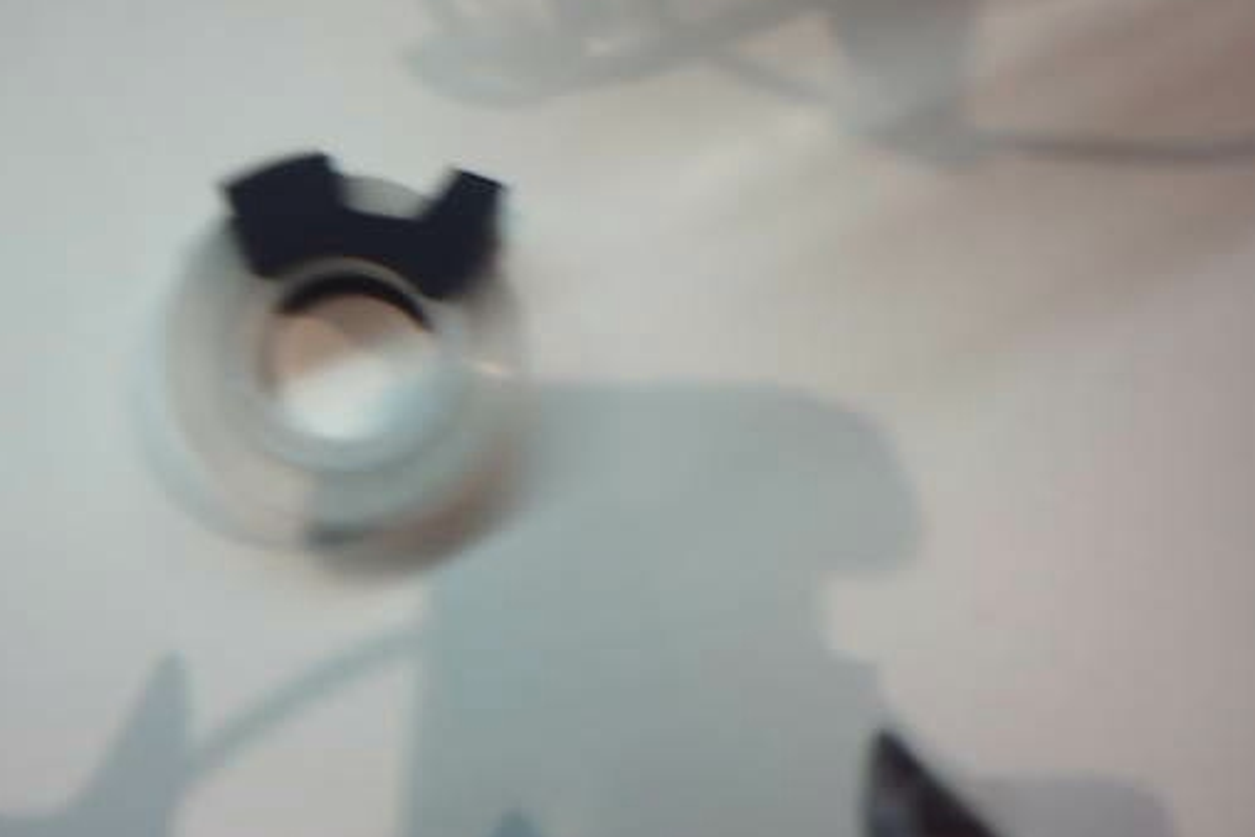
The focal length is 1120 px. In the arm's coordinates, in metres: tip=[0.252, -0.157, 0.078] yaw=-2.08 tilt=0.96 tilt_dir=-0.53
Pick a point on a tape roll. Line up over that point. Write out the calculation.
Tape roll: pixel (342, 388)
Going straight down, the gripper lands at: (426, 818)
Gap right in the picture ~ -0.016 m
Gap up in the picture ~ 0.057 m
Picture right, in the arm's axes = (cos(yaw), sin(yaw)) = (cos(-2.08), sin(-2.08)) = (-0.487, -0.873)
Picture up, in the arm's axes = (-sin(yaw), cos(yaw)) = (0.873, -0.487)
Move = gap right * picture right + gap up * picture up = -0.016 * (-0.487, -0.873) + 0.057 * (0.873, -0.487) = (0.058, -0.014) m
Target = tip + move = (0.252, -0.157) + (0.058, -0.014) = (0.310, -0.171) m
Distance to move = sqrt(0.058**2 + (-0.014)**2) = 0.060 m
Lined up to begin with (within 0.02 m)? 0.060 >= 0.02, so no
